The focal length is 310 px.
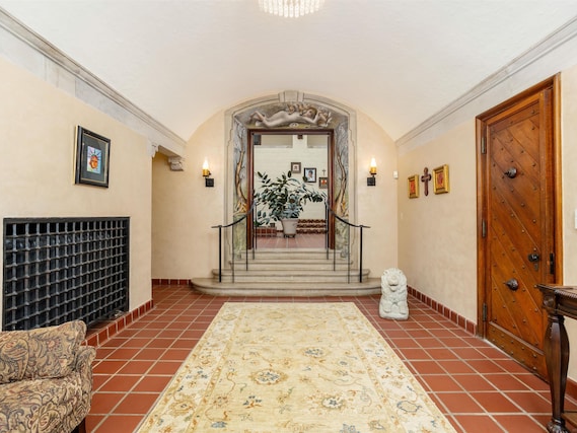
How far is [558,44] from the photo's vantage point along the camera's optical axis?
207cm

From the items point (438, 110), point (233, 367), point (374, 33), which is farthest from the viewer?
point (438, 110)

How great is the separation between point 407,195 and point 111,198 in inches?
155

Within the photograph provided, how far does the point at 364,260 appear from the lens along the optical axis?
509 centimetres

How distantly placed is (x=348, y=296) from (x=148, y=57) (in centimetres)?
379

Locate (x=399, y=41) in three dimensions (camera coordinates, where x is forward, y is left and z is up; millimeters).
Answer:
(2982, -1076, 1709)

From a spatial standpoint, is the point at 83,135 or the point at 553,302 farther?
the point at 83,135

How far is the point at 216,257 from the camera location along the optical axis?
16.6ft

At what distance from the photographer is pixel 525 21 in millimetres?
2139

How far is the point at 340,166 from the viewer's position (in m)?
5.36

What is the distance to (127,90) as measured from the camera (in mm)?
3120

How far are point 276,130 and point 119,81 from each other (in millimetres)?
2851

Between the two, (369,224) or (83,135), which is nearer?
(83,135)

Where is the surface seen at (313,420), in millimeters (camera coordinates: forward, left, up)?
(1729, -143, -1154)

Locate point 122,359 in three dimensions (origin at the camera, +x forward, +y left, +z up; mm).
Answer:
(2498, 1369, -1176)

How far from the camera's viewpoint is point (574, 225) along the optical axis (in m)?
1.97

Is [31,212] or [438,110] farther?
[438,110]

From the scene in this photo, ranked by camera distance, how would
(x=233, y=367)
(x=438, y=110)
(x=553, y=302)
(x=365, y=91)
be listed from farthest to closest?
(x=365, y=91) > (x=438, y=110) > (x=233, y=367) > (x=553, y=302)

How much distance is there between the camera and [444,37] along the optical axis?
2660mm

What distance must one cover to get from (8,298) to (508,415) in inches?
126

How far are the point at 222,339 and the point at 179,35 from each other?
9.54 feet

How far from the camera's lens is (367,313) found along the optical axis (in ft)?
12.0

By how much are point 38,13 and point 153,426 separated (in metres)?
2.69
